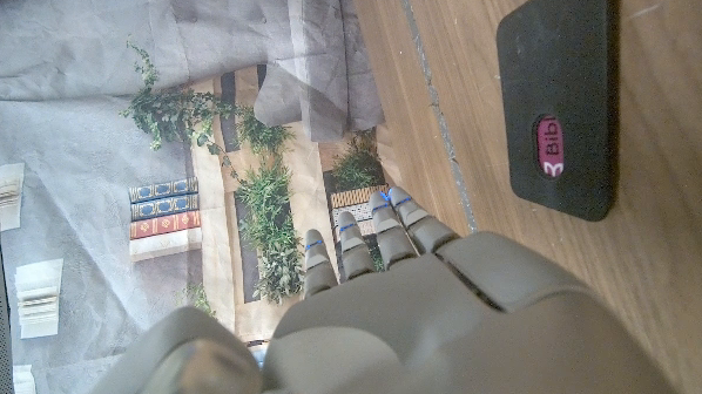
the black card holder depth (from camera) (cm)	12.4
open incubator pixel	No open incubator visible.
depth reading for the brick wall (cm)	Can't see any brick wall.
